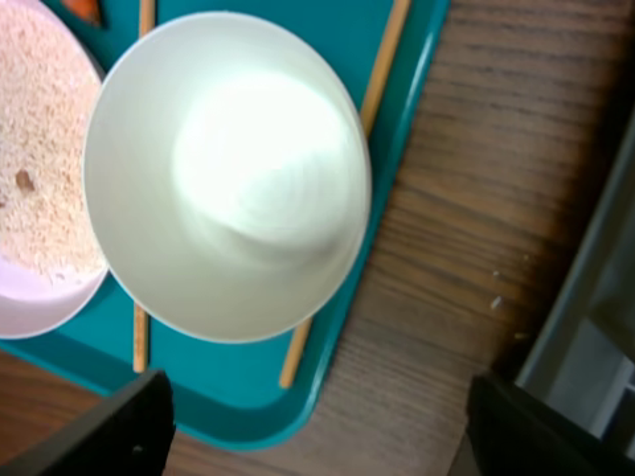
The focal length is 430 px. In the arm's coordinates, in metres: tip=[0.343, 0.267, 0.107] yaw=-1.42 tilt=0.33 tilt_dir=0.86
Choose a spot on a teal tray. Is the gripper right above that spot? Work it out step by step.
Teal tray: at (237, 411)
Going straight down, the gripper lands at: (373, 268)
Gap right in the picture ≈ -0.071 m
Gap up in the picture ≈ -0.083 m
Picture right, in the arm's axes = (cos(yaw), sin(yaw)) = (cos(-1.42), sin(-1.42)) = (0.150, -0.989)
Picture up, in the arm's axes = (-sin(yaw), cos(yaw)) = (0.989, 0.150)
Move = gap right × picture right + gap up × picture up = -0.071 × (0.150, -0.989) + (-0.083) × (0.989, 0.150) = (-0.093, 0.058) m
Goal = tip + move = (0.343, 0.267) + (-0.093, 0.058) = (0.250, 0.325) m
Length of the move = √((-0.093)² + 0.058²) = 0.110 m
Lined up (within 0.02 m)? 0.110 ≥ 0.02, so no
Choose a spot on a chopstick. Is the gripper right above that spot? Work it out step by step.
Chopstick: at (384, 64)
Going straight down, the gripper lands at: (373, 268)
Gap right in the picture ≈ 0.003 m
Gap up in the picture ≈ 0.089 m
Picture right, in the arm's axes = (cos(yaw), sin(yaw)) = (cos(-1.42), sin(-1.42)) = (0.150, -0.989)
Picture up, in the arm's axes = (-sin(yaw), cos(yaw)) = (0.989, 0.150)
Move = gap right × picture right + gap up × picture up = 0.003 × (0.150, -0.989) + 0.089 × (0.989, 0.150) = (0.088, 0.010) m
Goal = tip + move = (0.343, 0.267) + (0.088, 0.010) = (0.431, 0.277) m
Length of the move = √(0.088² + 0.010²) = 0.089 m
Lined up (within 0.02 m)? 0.089 ≥ 0.02, so no
